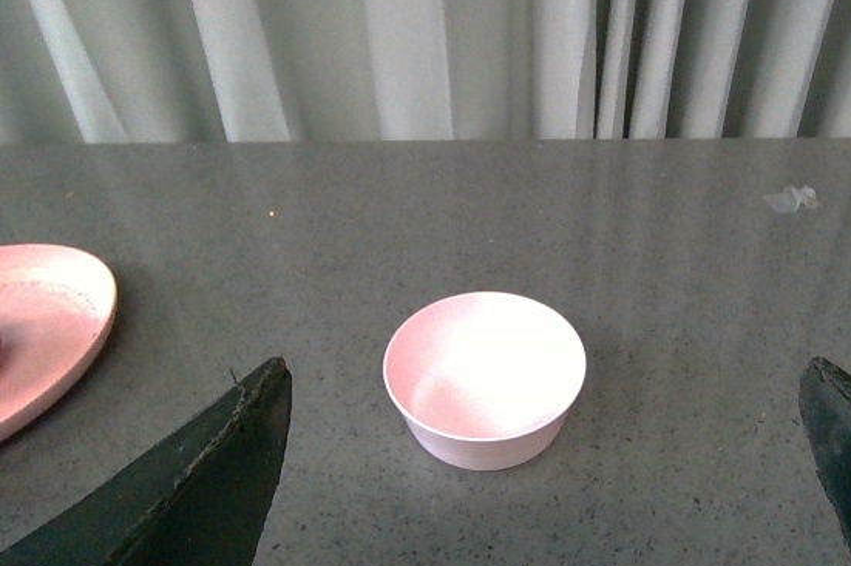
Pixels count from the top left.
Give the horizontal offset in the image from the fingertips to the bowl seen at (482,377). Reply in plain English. 0.017 metres left.
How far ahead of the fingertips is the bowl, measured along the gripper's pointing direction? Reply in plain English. It's 0.233 metres.
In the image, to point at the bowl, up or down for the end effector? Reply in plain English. Down from the camera's view.
